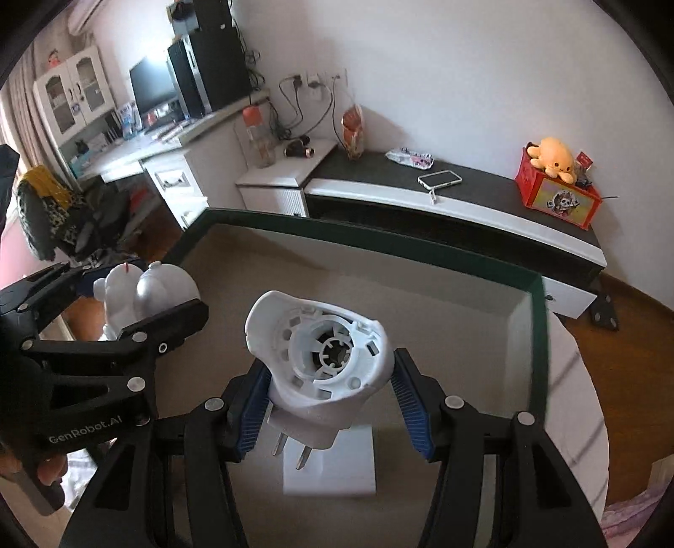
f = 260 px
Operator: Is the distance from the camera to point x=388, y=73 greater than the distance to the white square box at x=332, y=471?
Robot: yes
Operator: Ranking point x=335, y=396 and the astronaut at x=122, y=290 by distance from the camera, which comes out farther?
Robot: The astronaut at x=122, y=290 lies farther out.
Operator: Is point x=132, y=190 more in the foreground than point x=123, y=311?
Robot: no
